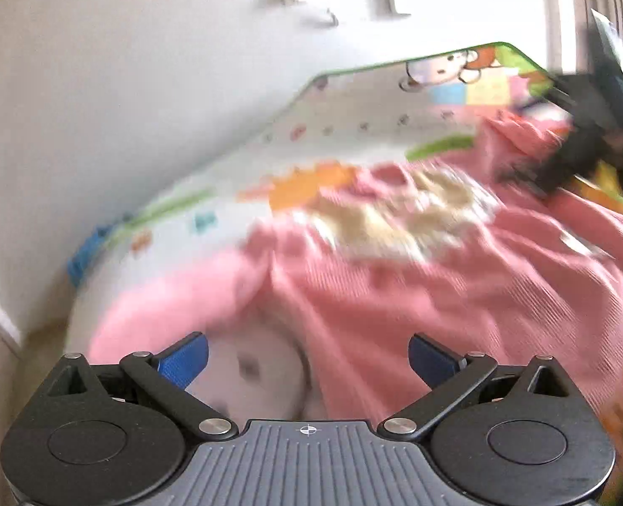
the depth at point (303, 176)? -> 47.2 cm
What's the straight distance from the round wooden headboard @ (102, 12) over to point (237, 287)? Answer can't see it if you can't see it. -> can't see it
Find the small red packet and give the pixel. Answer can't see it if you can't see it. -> can't see it
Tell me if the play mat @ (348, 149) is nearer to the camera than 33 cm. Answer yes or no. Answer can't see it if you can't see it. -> no
